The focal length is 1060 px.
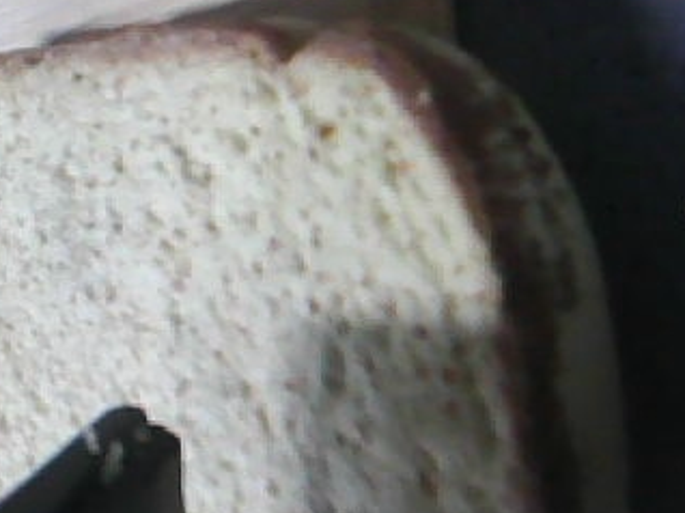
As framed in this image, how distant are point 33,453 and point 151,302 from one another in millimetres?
58

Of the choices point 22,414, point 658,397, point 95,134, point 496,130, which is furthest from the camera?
point 22,414

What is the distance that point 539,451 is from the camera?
11.3 centimetres

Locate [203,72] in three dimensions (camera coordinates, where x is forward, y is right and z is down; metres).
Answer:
(0.146, -0.019, -0.025)

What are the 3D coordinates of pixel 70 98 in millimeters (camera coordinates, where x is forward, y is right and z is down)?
(177, -44, -26)

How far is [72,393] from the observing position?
19.1cm

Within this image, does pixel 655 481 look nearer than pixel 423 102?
No

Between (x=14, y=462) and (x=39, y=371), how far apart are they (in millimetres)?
24

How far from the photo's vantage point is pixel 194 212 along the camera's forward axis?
153 millimetres

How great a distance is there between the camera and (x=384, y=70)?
0.120 m

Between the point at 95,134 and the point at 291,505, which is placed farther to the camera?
the point at 95,134

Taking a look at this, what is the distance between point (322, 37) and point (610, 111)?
40 millimetres

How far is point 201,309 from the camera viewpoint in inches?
6.10

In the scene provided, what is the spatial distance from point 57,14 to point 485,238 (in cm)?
13.5

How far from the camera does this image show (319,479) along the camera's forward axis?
0.139 m

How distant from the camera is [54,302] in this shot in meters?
0.192

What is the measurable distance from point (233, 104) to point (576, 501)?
6.7 centimetres

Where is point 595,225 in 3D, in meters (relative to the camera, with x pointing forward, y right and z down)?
(0.143, 0.035, -0.004)

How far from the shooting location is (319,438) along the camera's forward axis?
0.138m

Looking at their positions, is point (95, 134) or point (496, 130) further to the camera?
point (95, 134)

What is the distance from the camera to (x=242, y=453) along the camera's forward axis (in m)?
0.151

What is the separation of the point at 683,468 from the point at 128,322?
0.087m

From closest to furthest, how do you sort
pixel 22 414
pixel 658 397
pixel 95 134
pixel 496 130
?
pixel 496 130 → pixel 658 397 → pixel 95 134 → pixel 22 414
